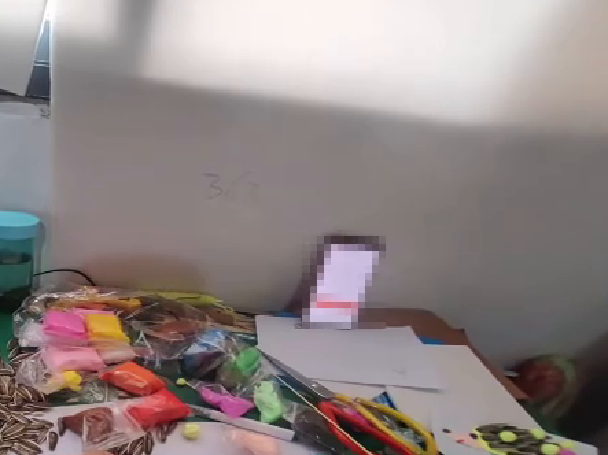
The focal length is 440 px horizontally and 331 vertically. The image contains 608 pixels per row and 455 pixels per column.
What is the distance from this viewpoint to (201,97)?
0.526 metres

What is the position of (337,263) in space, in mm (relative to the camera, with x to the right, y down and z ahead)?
(44, 70, 677)

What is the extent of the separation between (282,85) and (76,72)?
215 millimetres

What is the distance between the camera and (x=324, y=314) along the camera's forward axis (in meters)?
0.671

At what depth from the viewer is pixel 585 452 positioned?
0.510 metres

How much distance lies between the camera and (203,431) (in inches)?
15.34

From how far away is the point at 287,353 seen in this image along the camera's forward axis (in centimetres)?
57.1

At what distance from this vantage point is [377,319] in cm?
70.7

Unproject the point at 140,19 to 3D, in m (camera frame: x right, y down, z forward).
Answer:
(-0.159, -0.262, 0.472)

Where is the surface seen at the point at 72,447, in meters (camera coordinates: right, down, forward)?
(-0.192, 0.258, 0.309)

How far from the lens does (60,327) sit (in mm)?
410

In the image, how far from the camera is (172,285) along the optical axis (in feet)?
2.083

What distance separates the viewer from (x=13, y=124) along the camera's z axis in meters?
0.476

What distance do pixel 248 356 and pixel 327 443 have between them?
0.466 ft
